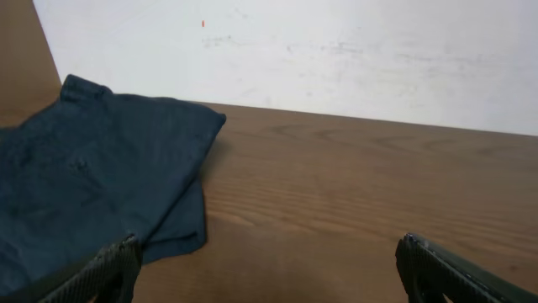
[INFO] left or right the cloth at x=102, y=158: Left
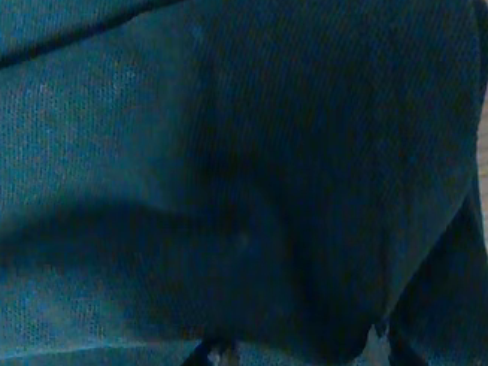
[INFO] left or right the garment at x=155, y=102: Left
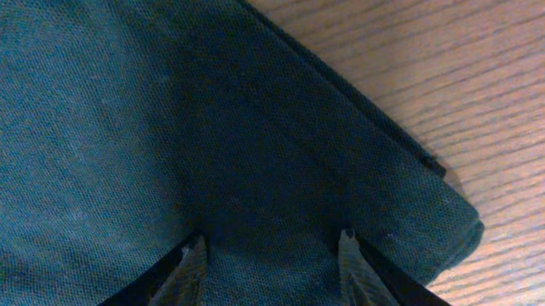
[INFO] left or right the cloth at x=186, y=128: Left
